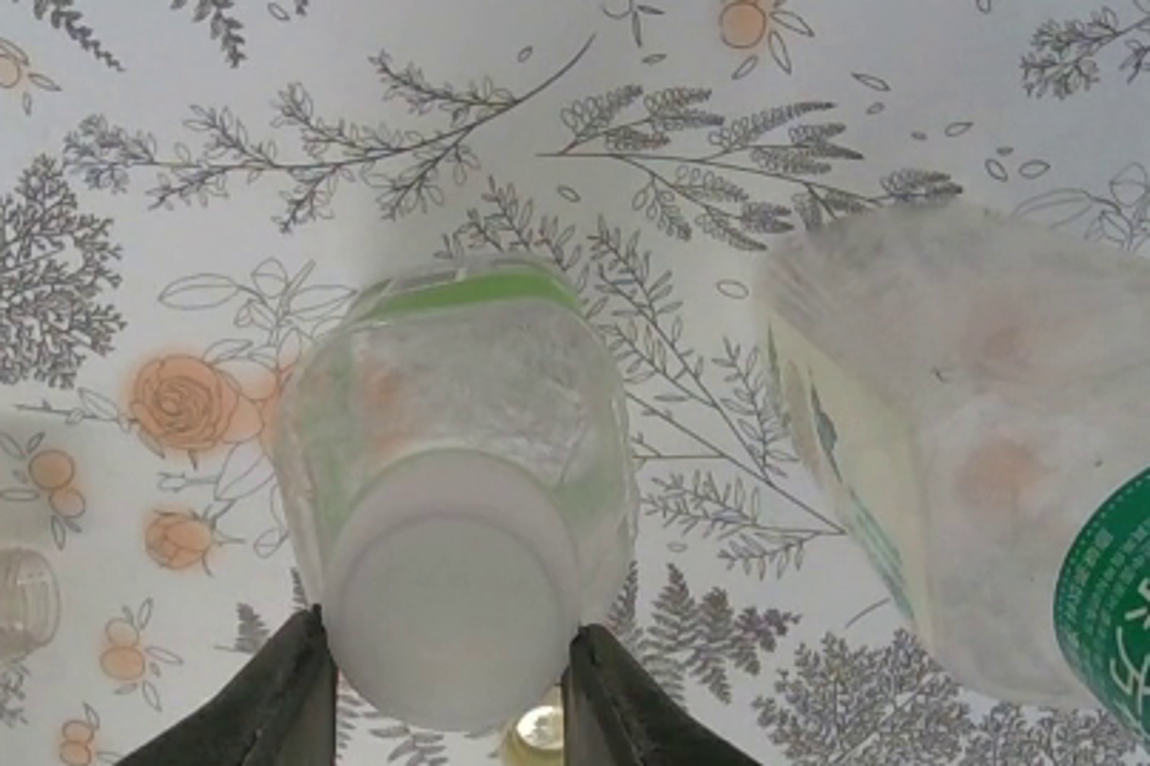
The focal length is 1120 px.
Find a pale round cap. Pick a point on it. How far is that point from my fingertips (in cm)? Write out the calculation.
Where the fingertips would meet: at (453, 641), depth ~ 14.9 cm
Pale round cap: at (451, 602), depth ~ 14.7 cm
Ahead = object depth - fingertip depth = 14.7 - 14.9 = -0.2 cm
Right of the fingertips ~ 0.0 cm
Down from the fingertips ~ -0.5 cm
Total distance = sqrt(ahead**2 + right**2 + down**2) = sqrt((-0.2)**2 + 0.0**2 + (-0.5)**2) = 0.5 cm
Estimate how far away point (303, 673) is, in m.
0.119
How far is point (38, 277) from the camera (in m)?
0.285
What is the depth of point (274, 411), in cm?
29.6
